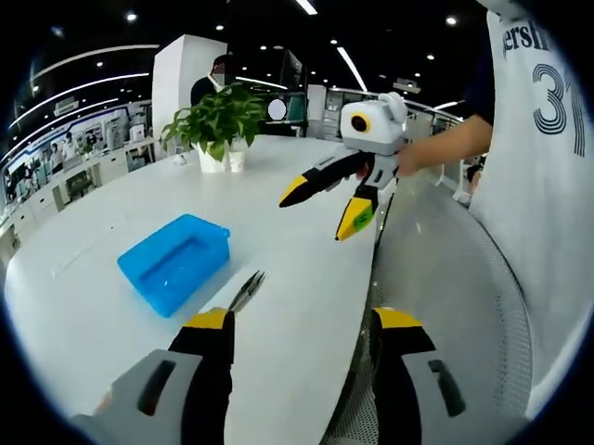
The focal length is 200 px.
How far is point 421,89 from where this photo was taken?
355.1cm

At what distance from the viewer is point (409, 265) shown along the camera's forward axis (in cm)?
27.8

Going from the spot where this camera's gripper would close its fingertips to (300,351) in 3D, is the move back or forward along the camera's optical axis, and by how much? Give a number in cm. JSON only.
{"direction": "forward", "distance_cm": 7.3}

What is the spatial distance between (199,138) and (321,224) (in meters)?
0.486

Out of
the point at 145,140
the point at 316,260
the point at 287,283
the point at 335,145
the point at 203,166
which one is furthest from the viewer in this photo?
the point at 145,140

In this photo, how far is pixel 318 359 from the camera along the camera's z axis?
18.2 cm

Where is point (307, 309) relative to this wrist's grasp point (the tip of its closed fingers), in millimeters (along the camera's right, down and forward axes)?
(7, 54, 128)

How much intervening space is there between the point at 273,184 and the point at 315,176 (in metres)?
0.396

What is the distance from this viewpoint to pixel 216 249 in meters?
0.275

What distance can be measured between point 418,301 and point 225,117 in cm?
70.3

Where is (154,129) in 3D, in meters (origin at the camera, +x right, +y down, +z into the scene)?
(-2.666, -1.751, 2.546)

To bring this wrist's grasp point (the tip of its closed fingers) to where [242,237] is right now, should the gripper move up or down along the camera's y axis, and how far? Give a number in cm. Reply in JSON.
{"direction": "up", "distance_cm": 3.3}

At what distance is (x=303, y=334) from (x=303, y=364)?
41 millimetres

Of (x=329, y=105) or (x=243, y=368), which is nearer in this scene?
(x=243, y=368)

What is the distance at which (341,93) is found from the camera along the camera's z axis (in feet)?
15.643

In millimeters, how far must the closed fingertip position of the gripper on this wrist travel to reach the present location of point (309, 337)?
119

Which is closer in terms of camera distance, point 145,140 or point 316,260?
point 316,260

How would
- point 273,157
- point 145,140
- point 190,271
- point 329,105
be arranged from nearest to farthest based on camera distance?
point 190,271 < point 273,157 < point 145,140 < point 329,105

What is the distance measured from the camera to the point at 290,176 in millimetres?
695

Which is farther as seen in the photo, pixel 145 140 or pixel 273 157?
pixel 145 140

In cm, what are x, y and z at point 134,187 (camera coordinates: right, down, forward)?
(-66.2, -14.7, 56.6)

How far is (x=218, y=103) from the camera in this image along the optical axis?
0.566 m

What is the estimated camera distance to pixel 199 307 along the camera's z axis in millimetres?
223

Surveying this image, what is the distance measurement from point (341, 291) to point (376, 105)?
0.845ft

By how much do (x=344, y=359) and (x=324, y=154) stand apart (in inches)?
43.34

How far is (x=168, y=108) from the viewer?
2.229m

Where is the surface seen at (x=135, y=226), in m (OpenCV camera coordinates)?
(-0.401, 0.005, 0.356)
